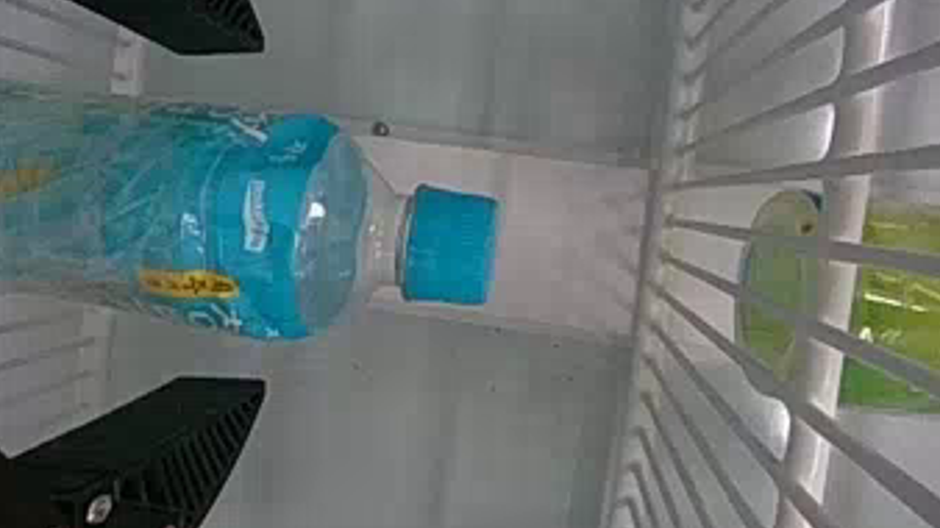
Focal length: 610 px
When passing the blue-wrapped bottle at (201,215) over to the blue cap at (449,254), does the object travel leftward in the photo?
No

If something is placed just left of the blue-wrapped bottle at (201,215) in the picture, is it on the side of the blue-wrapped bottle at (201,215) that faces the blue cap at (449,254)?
No

